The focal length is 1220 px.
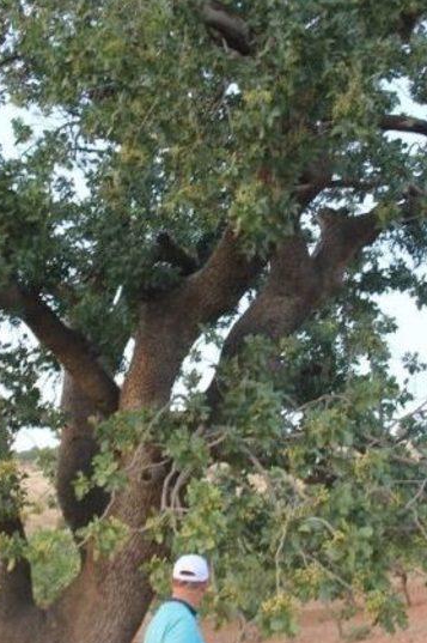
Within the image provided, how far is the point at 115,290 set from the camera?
884 centimetres

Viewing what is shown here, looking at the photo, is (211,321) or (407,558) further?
(211,321)

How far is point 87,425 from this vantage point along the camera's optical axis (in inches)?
373

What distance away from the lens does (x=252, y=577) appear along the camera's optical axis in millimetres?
6985

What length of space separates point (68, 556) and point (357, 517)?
778cm

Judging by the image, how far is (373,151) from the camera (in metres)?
8.09

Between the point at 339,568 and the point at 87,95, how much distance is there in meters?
3.48

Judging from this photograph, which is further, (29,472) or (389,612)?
(29,472)

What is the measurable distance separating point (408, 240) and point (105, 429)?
3.62m

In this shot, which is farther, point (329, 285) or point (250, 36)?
point (329, 285)

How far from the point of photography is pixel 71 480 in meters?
9.31

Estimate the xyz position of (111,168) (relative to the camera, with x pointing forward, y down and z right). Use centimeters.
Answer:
(816, -103, -69)

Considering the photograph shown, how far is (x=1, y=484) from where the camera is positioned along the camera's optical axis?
763 centimetres

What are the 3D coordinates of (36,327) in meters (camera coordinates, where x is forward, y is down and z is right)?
(8.63, 0.04, -1.26)

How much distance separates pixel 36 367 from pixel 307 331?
2282mm

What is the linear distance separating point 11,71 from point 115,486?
314 centimetres

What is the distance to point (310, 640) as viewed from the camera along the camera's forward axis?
17.6 m

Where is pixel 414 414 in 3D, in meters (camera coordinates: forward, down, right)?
(8.16, 0.61, 1.33)

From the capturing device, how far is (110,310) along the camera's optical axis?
8840mm

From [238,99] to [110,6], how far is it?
41.8 inches

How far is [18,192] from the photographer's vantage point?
779cm
